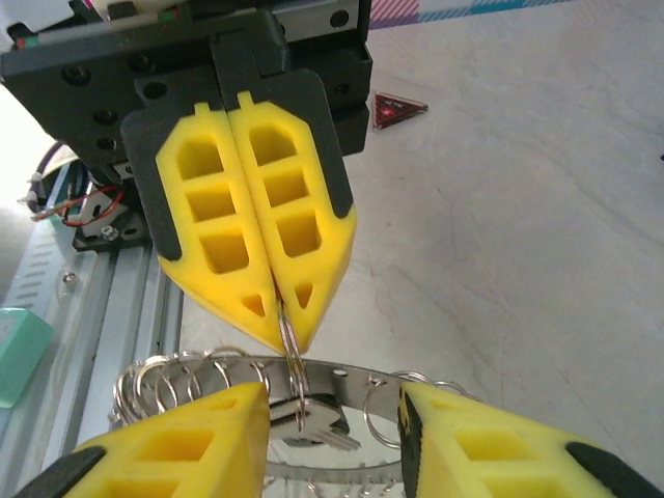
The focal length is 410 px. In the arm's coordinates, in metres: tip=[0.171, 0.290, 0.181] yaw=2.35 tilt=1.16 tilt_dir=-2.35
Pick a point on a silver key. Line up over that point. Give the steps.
Silver key: pixel (316, 421)
Spot straight below the gripper: (336, 428)
Offset right in the image ≈ -0.006 m
Offset up in the image ≈ 0.003 m
Image right, in the arm's axes = (cos(yaw), sin(yaw)) = (cos(2.35), sin(2.35)) = (-0.703, 0.711)
Image up, in the arm's axes = (-sin(yaw), cos(yaw)) = (-0.711, -0.703)
Move = offset right · image right + offset up · image up = -0.006 · (-0.703, 0.711) + 0.003 · (-0.711, -0.703) = (0.002, -0.006) m
New position = tip + move = (0.171, 0.290) + (0.002, -0.006) = (0.173, 0.284) m
Length of the move = √(0.002² + (-0.006)²) = 0.006 m
Lined up before moving (within 0.02 m)? 0.006 < 0.02, so yes
